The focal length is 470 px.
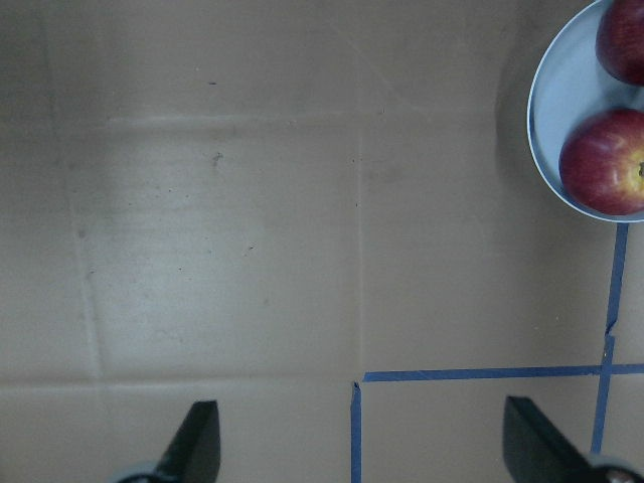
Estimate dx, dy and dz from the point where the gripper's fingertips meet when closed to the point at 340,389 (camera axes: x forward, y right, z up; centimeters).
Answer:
(28.3, 0.4, -8.2)

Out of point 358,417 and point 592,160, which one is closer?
point 592,160

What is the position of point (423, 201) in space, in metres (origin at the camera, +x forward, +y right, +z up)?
(0.404, 0.086, 0.036)

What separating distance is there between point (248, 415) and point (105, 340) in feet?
0.494

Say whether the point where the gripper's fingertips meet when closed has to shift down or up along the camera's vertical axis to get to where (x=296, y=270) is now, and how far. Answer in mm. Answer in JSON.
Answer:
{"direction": "up", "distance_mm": 34}

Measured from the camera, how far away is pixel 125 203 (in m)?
0.403

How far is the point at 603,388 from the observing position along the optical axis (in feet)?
1.462

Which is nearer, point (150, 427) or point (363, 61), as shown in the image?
point (363, 61)

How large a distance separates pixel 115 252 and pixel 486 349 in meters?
0.349

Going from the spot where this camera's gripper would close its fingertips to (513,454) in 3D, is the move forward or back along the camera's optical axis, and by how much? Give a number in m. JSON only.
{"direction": "back", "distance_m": 0.023}

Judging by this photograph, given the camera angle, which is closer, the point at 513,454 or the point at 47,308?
the point at 513,454

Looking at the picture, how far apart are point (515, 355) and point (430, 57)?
278mm

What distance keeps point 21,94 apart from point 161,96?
0.115m

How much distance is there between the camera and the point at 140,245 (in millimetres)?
411

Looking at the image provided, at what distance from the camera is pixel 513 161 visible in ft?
1.298

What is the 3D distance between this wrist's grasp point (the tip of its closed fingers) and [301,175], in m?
0.266

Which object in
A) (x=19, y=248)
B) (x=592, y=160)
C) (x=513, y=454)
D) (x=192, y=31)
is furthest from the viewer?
(x=19, y=248)

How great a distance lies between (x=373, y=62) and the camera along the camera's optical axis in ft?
1.240

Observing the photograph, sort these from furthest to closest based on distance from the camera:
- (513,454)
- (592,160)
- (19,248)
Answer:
(19,248)
(592,160)
(513,454)

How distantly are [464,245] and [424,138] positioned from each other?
10.0 cm

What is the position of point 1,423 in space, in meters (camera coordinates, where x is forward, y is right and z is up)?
(0.448, -0.311, -0.174)

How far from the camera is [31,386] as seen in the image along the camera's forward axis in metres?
0.440

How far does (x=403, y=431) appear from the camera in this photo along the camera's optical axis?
45.4cm

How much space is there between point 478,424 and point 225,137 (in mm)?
357

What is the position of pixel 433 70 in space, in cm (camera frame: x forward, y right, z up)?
(37.9, 8.9, 14.0)

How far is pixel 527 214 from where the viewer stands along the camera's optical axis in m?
0.406

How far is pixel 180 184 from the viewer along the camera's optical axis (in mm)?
400
